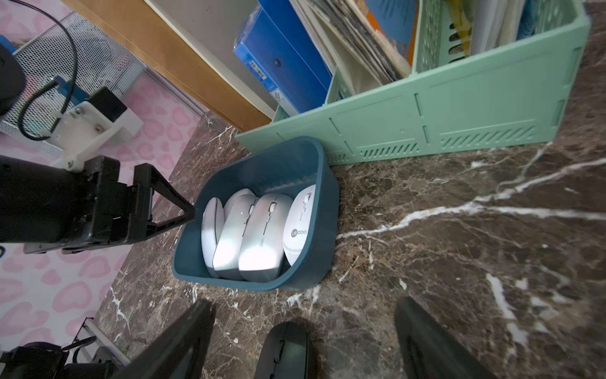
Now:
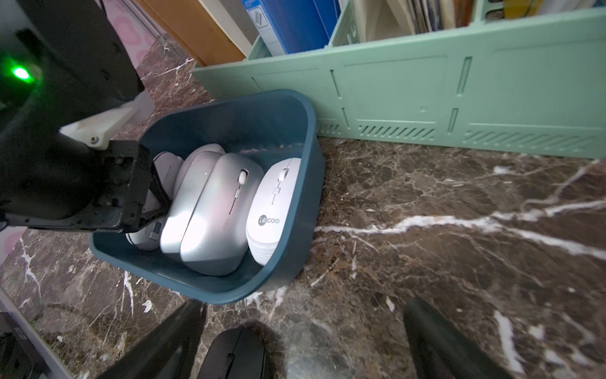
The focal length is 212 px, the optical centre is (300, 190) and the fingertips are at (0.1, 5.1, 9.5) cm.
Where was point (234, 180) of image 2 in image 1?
[266, 210]
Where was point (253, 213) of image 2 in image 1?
[287, 230]
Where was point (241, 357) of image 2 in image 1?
[290, 343]
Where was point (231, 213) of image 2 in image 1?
[266, 233]
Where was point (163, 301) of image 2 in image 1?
[224, 316]
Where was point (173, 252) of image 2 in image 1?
[230, 268]
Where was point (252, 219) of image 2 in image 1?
[286, 234]
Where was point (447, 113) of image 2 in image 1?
[420, 130]
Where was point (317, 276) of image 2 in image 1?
[343, 273]
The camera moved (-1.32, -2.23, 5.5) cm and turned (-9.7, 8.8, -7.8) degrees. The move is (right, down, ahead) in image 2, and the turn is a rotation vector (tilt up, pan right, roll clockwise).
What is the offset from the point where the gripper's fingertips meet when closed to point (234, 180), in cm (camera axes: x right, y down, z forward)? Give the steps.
In image 1: (266, 210)
Lens distortion: small, but non-square pixels can throw off triangulation
Depth ≈ 20.1 cm
Right of the camera ≈ -6.3 cm
Down from the camera ≈ -0.8 cm
From the fingertips = (right, down, depth) − fingertips = (-6.3, -0.8, 20.1) − (0.1, 5.1, 9.5) = (-6.4, -5.9, 10.6) cm
If I closed now, would that point be between the fingertips? no
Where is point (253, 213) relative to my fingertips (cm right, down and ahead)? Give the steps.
In image 1: (287, 230)
Lens distortion: small, but non-square pixels can throw off triangulation
Depth ≈ 18.7 cm
Right of the camera = (x − centre x) × depth ÷ focal length = (253 − 300) × 18.7 ÷ 212 = -4.1 cm
Down from the camera = (y − centre y) × depth ÷ focal length = (213 − 190) × 18.7 ÷ 212 = 2.0 cm
From the fingertips = (right, down, depth) − fingertips = (-4.1, 2.0, 18.7) − (0.1, 5.1, 9.5) = (-4.2, -3.1, 9.2) cm
If I closed now, would that point be between the fingertips? no
